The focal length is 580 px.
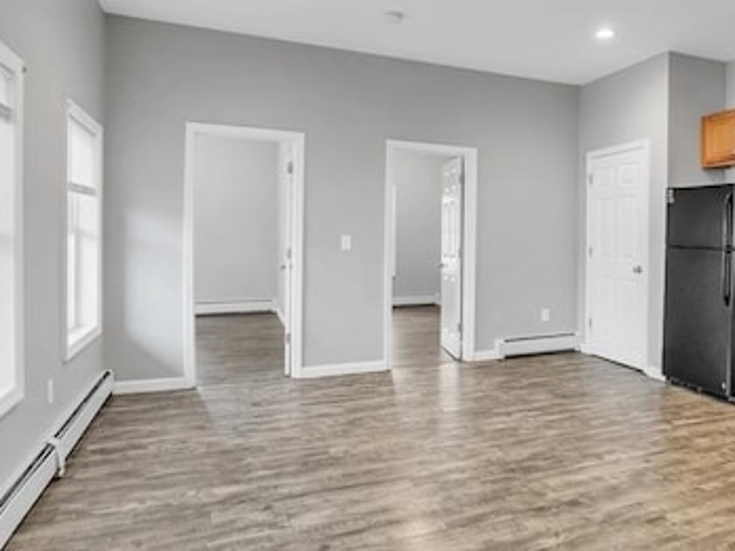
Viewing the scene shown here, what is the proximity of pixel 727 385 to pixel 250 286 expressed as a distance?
7.27 m

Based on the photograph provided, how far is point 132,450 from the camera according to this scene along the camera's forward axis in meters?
3.76

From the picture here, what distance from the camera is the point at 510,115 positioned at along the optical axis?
18.9 ft

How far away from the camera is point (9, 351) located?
2881 mm

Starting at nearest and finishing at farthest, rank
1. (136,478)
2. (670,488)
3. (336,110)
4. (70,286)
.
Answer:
(670,488) < (136,478) < (70,286) < (336,110)

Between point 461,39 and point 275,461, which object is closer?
point 275,461

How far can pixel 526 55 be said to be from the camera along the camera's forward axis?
200 inches

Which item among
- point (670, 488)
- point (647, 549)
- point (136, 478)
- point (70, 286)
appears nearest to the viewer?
point (647, 549)

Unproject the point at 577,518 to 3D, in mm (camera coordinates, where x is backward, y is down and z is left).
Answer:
(-2559, 1095, -962)

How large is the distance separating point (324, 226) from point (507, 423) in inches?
94.0

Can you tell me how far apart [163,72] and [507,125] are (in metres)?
3.13

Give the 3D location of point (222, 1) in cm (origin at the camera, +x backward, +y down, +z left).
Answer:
(-436, -198, 99)

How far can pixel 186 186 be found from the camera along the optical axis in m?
5.03

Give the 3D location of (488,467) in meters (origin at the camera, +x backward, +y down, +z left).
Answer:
(-3.19, 1.05, -0.69)

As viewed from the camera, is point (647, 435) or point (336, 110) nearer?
point (647, 435)

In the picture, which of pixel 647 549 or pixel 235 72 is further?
pixel 235 72

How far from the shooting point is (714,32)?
4.09 meters

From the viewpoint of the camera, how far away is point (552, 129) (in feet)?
19.3

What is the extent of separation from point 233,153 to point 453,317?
512 cm

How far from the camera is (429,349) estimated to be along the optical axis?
6.52 metres

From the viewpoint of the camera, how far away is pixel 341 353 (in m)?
5.38

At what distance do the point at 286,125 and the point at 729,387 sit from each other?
419cm

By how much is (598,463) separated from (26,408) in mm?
2866
